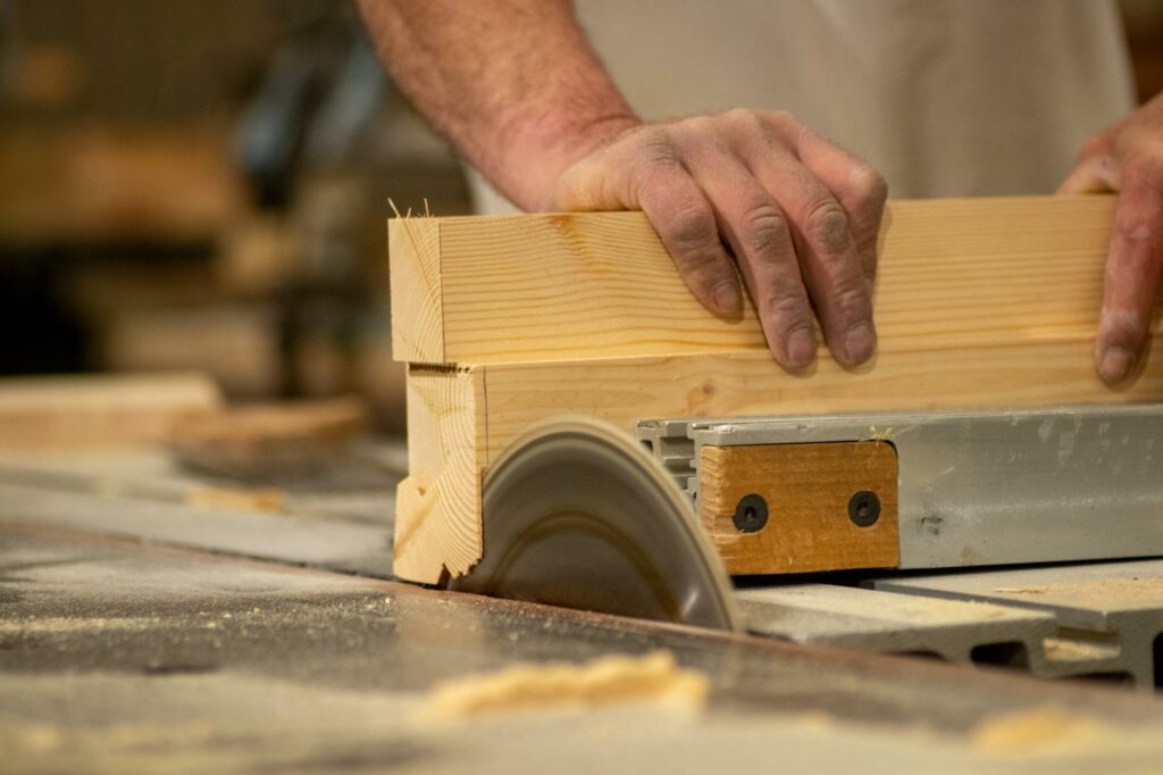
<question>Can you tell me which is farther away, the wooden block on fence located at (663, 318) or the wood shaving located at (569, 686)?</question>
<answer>the wooden block on fence</answer>
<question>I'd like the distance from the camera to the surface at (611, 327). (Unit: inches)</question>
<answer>41.7 inches</answer>
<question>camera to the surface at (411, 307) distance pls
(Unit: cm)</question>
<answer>107.4 centimeters</answer>
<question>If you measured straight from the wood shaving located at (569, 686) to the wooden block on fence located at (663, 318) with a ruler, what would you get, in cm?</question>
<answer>30.0 centimeters</answer>
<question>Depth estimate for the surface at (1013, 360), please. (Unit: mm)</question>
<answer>1104 millimeters</answer>
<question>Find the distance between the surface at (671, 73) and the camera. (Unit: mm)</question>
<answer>1532 millimeters</answer>
